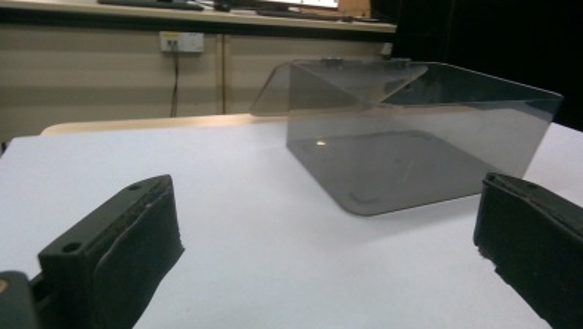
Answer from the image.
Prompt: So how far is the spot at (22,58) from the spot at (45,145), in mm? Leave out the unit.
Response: 1139

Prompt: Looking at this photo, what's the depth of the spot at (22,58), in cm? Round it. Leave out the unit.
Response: 114

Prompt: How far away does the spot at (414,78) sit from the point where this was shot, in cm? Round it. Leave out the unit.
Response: 43

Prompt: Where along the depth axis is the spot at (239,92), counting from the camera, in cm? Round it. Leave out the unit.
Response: 157

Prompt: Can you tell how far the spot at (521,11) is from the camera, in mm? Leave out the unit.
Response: 1100

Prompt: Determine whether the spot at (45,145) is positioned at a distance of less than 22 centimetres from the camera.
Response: no

